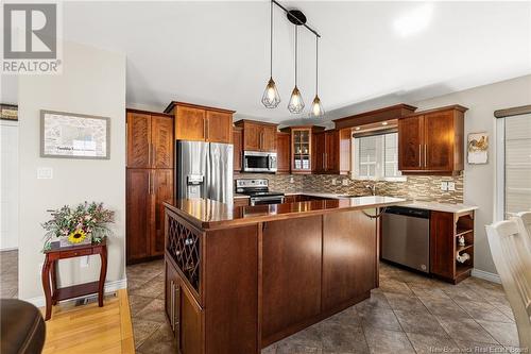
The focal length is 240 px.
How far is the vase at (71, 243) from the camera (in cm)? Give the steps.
Edge pixels: (59, 241), (91, 237)
Physical span ≈ 30.2 cm
Span in pixels = √((91 - 59)² + (241 - 237)²) = 32 px
Distance from the camera = focal length · physical span / span in pixels = 240 · 30.2 / 32 = 226.5 cm
